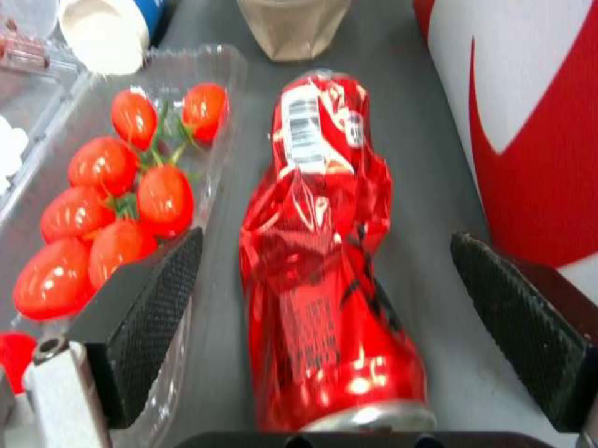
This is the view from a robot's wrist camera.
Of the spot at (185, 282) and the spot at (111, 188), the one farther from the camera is the spot at (111, 188).
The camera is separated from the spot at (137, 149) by 0.19 m.
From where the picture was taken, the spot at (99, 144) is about 0.17 m away.
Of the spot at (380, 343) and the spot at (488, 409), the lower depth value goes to the spot at (380, 343).
